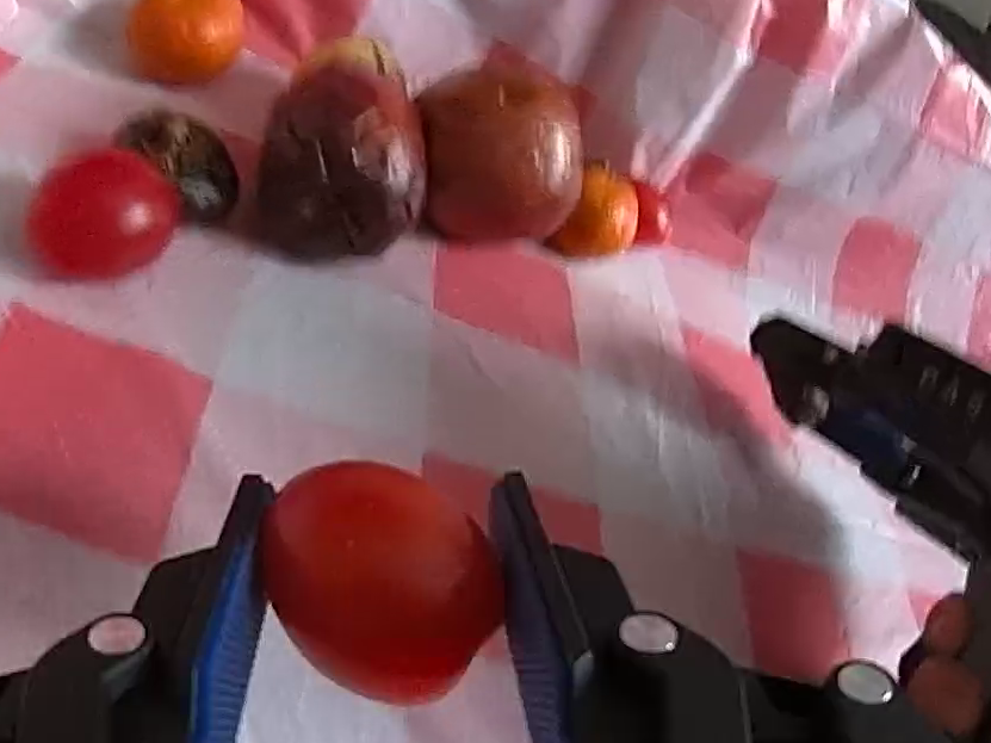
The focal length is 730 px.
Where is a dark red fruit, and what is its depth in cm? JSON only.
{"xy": [346, 165], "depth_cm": 19.7}
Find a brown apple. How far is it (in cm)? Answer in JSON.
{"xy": [501, 153], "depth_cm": 22.9}
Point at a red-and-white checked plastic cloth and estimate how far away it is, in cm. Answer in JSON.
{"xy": [57, 439], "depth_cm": 14.8}
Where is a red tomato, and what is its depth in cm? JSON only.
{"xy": [385, 582], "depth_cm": 9.8}
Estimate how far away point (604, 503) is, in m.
0.20
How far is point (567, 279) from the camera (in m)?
0.28
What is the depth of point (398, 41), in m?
0.30
